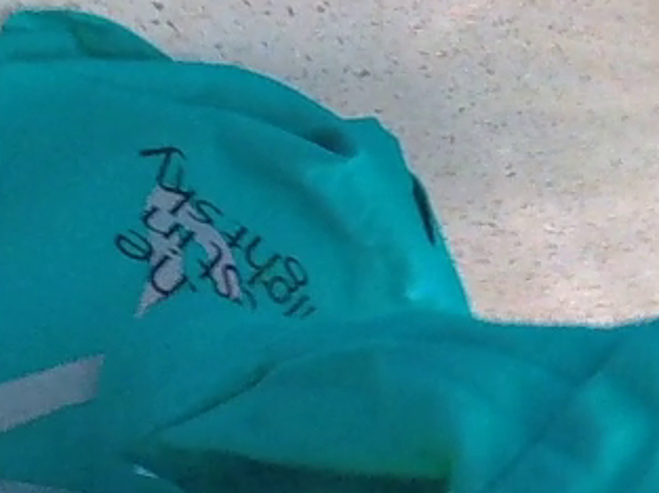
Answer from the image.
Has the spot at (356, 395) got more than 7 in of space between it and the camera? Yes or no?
No.
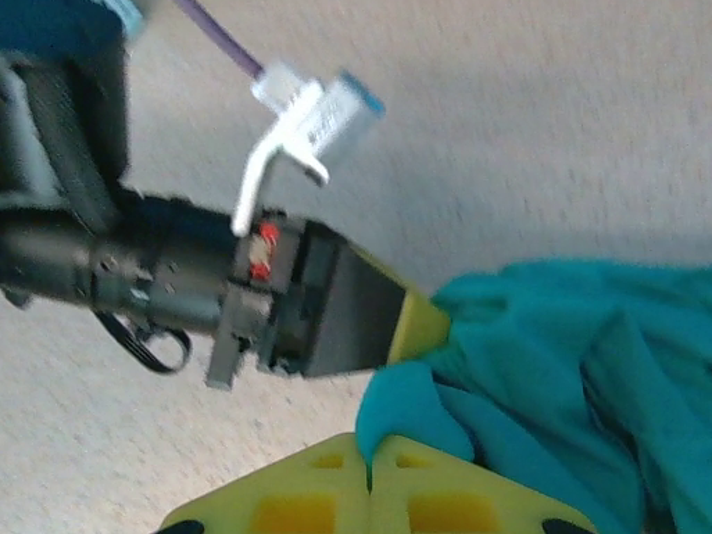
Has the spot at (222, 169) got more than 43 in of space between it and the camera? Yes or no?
No.
